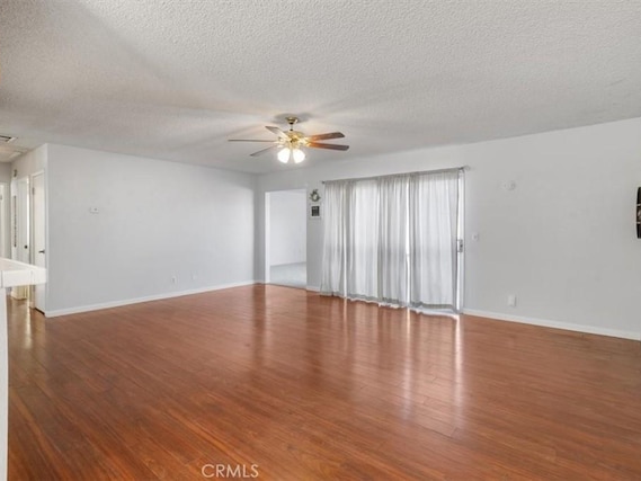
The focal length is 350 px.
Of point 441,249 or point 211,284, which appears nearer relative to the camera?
point 441,249

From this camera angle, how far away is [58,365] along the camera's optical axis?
127 inches

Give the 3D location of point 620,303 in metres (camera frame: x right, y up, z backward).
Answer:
(3.45, -0.73, -4.04)

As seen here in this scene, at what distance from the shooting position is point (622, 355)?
351cm

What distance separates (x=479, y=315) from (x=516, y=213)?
4.99 ft

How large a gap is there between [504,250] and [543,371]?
2.03 m

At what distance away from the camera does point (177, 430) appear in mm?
2217

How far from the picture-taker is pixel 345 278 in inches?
250

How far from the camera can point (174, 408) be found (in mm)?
2492

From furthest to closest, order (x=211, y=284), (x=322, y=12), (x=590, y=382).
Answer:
(x=211, y=284) → (x=590, y=382) → (x=322, y=12)

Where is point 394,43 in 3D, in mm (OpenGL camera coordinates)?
(496, 1317, -2320)

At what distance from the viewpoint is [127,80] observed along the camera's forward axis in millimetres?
2880

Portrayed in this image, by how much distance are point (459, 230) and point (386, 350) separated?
241 cm

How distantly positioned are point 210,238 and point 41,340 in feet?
11.5

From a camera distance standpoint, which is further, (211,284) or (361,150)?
(211,284)

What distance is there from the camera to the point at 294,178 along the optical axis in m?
7.25

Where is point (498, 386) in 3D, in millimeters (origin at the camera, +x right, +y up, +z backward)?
(1451, -1195, -2848)

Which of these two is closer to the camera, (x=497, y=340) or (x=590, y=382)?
(x=590, y=382)

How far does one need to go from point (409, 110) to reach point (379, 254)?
8.95 feet

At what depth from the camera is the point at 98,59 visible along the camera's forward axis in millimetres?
2513

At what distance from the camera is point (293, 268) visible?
10325mm

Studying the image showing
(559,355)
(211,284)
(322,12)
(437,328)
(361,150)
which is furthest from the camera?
(211,284)

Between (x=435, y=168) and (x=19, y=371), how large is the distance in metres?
5.55
